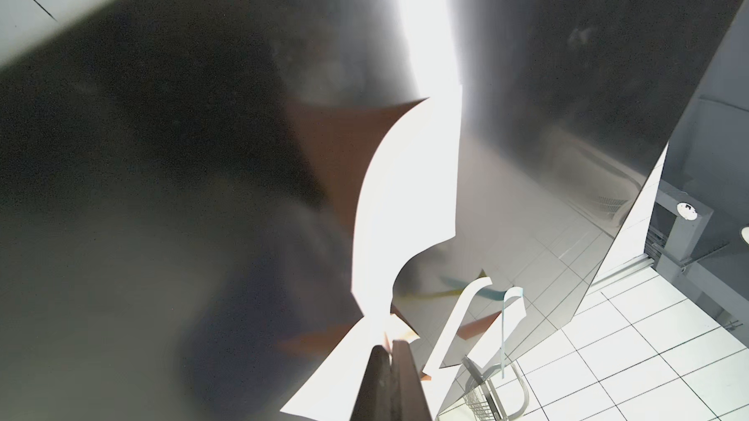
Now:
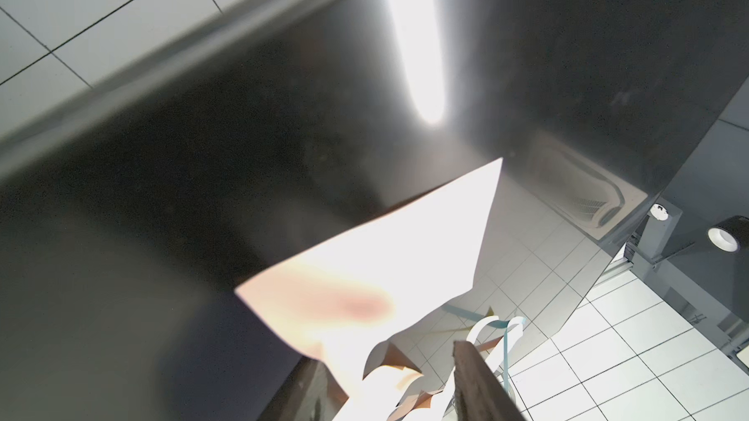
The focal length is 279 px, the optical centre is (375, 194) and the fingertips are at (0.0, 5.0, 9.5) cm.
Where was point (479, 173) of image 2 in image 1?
[442, 96]
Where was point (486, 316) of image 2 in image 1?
[477, 278]
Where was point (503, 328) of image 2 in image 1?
[499, 301]
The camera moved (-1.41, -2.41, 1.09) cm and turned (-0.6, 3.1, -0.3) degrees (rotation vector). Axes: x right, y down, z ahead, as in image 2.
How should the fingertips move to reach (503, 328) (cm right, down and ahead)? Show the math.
Match in image 1: (499, 301)
Lens distortion: small
Corrected for the turn = (499, 301) rotated by (0.6, -3.1, 0.3) degrees = (480, 296)
Shift in y = 296 - 328 = -32 px
Pixels from centre = 296 - 194 = 102 px
Depth = (focal length × move down - pixels from centre × move ahead) / shift = (279 × (-2.41) - 102 × 1.09) / (-32) = (-672.39 - 111.18) / (-32) = -783.57 / (-32) = 24.5 cm
Right of the camera ≈ 11.2 cm
Down from the camera ≈ 11.0 cm
From the fingertips = (right, down, depth) - fingertips = (11.2, 11.0, 24.5) - (0.0, 5.0, 9.5) = (11.2, 6.0, 15.0) cm
Between the fingers? no
